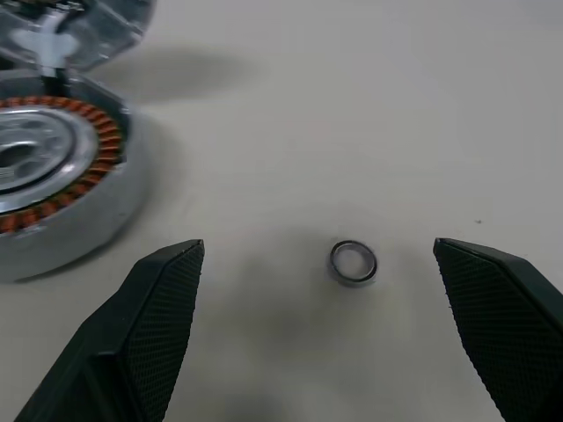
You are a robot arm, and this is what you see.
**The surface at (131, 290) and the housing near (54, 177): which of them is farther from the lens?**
The housing near (54, 177).

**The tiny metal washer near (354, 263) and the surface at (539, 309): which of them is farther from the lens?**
The tiny metal washer near (354, 263).

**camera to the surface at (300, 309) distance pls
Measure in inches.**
4.9 in.

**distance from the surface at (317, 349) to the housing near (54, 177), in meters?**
0.109 m.

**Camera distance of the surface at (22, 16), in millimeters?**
138 mm.

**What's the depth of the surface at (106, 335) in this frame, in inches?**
2.3 in.

